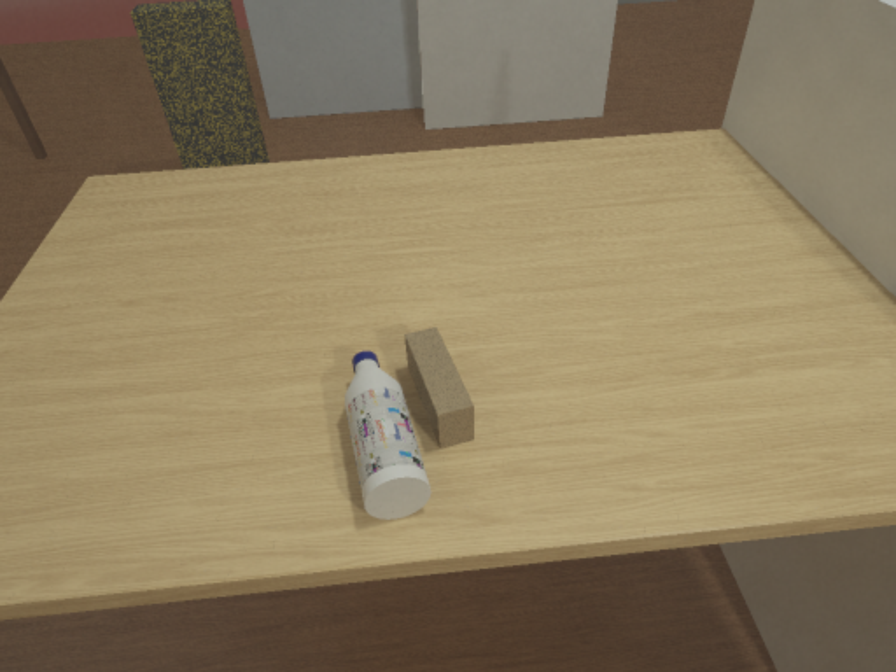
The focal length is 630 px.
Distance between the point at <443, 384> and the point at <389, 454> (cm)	10.9
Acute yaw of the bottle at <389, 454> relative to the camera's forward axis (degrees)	13
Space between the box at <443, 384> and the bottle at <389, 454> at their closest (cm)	2.2
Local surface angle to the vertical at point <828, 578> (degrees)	0
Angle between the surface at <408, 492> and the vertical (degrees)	0
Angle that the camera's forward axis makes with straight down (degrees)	48
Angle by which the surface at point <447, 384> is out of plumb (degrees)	90
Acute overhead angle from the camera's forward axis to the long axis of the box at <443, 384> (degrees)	16
